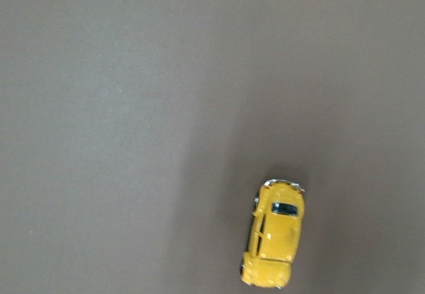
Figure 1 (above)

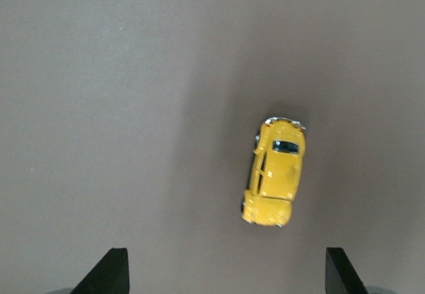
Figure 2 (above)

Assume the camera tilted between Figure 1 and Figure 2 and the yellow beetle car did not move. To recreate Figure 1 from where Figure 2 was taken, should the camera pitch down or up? up
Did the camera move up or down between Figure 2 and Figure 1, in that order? up
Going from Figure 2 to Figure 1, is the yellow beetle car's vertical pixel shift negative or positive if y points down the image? positive
